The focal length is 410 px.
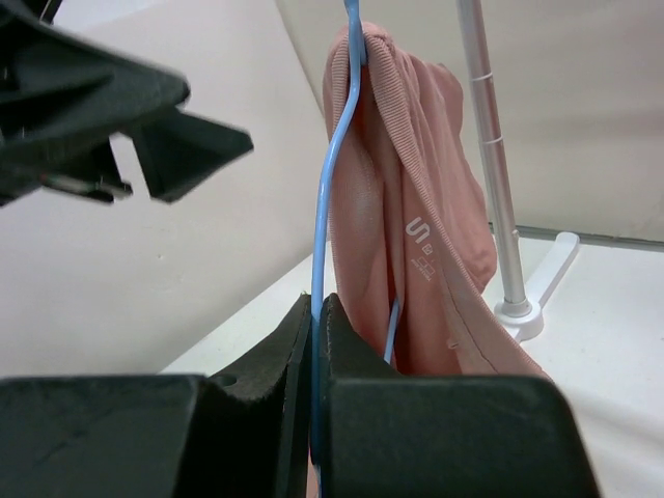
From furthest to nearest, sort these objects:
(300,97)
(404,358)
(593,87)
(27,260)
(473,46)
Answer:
(300,97) → (27,260) → (593,87) → (473,46) → (404,358)

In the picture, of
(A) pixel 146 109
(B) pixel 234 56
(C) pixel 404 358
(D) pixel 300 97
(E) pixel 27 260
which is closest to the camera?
(A) pixel 146 109

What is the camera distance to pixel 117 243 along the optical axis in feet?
2.41

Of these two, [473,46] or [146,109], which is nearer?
[146,109]

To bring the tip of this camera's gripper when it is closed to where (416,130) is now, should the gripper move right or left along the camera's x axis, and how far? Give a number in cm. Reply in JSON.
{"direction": "right", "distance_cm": 4.0}

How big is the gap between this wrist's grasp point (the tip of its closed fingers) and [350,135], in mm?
72

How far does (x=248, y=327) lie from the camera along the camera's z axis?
2.577ft

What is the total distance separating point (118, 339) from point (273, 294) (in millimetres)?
304

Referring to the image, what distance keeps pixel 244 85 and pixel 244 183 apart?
0.645 feet

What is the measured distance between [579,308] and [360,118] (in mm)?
478

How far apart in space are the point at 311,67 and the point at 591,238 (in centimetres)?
64.2

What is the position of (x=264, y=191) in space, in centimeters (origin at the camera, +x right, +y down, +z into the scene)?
(-15.2, -13.2, 89.2)

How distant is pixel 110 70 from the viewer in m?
0.19

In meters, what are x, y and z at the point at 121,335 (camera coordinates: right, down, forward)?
(-0.398, 0.157, 0.763)

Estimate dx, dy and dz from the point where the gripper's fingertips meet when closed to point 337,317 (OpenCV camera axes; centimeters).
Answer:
(0.6, 0.0, -2.9)

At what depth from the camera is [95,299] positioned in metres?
0.73

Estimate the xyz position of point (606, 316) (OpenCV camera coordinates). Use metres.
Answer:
(0.331, 0.079, 0.492)

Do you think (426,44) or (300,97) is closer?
(426,44)

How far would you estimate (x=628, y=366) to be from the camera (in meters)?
0.43

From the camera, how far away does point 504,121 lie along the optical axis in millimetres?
655

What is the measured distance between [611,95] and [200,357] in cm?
76.6

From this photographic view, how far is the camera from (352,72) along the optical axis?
0.16m

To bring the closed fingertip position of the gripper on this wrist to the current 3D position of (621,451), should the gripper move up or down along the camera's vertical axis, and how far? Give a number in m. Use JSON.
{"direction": "down", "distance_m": 0.159}

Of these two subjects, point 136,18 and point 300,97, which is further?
point 300,97

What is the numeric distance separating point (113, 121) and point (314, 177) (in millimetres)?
792

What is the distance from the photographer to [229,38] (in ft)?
2.62

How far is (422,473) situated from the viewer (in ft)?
0.10
